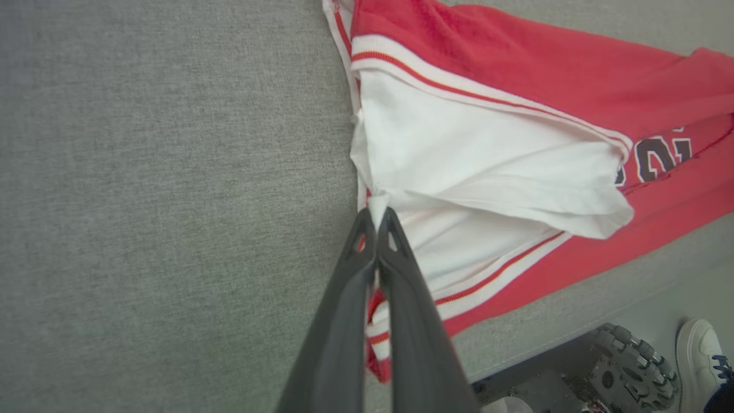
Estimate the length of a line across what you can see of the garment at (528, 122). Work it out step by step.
Real size ≈ 17.8 cm
Endpoints: (528, 21), (528, 302)
Size in the image = 302 − 21 = 281 px
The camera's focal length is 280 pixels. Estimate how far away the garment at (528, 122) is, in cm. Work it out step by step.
Depth = focal length × real size ÷ size in the image = 280 × 17.8 ÷ 281 = 17.7 cm
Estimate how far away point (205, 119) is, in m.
0.129
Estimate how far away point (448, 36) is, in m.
0.156
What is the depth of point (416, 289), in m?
0.070
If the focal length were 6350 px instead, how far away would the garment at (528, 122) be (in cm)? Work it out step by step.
Depth = focal length × real size ÷ size in the image = 6350 × 17.8 ÷ 281 = 402.2 cm
